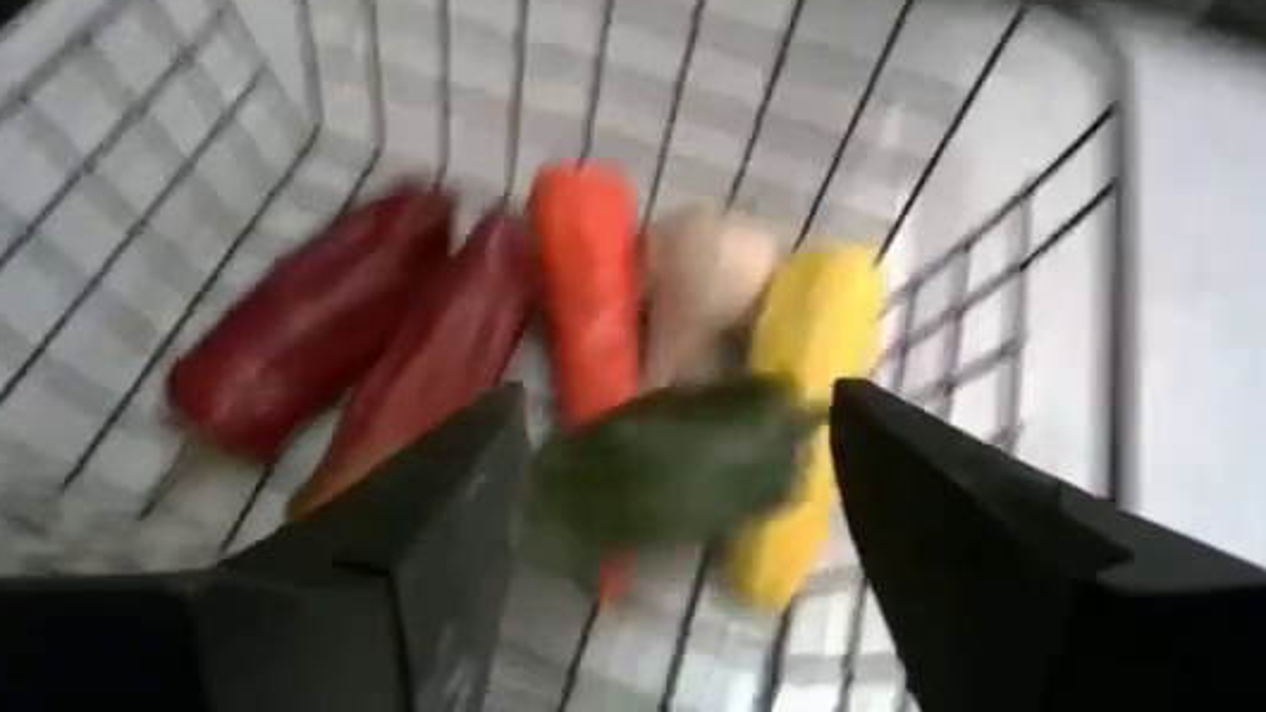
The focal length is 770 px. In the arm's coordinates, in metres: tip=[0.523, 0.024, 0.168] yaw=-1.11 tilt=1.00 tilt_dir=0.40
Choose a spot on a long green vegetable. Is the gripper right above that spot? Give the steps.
Long green vegetable: at (658, 467)
Going straight down, the gripper lands at: (573, 657)
Offset right in the image: about 0.012 m
Offset up in the image: about 0.024 m
Image right, in the arm's axes = (cos(yaw), sin(yaw)) = (cos(-1.11), sin(-1.11)) = (0.445, -0.896)
Image up, in the arm's axes = (-sin(yaw), cos(yaw)) = (0.896, 0.445)
Move = offset right * image right + offset up * image up = 0.012 * (0.445, -0.896) + 0.024 * (0.896, 0.445) = (0.027, 0.000) m
Goal = tip + move = (0.523, 0.024) + (0.027, 0.000) = (0.550, 0.024) m
Length of the move = sqrt(0.027^2 + 0.000^2) = 0.027 m
Lined up (within 0.02 m)? 0.027 >= 0.02, so no
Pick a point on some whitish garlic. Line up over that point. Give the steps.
Whitish garlic: at (701, 271)
Going straight down, the gripper lands at: (573, 657)
Offset right in the image: about 0.035 m
Offset up in the image: about 0.110 m
Image right, in the arm's axes = (cos(yaw), sin(yaw)) = (cos(-1.11), sin(-1.11)) = (0.445, -0.896)
Image up, in the arm's axes = (-sin(yaw), cos(yaw)) = (0.896, 0.445)
Move = offset right * image right + offset up * image up = 0.035 * (0.445, -0.896) + 0.110 * (0.896, 0.445) = (0.114, 0.018) m
Goal = tip + move = (0.523, 0.024) + (0.114, 0.018) = (0.637, 0.042) m
Length of the move = sqrt(0.114^2 + 0.018^2) = 0.115 m
Lined up to begin with (within 0.02 m)? 0.115 >= 0.02, so no
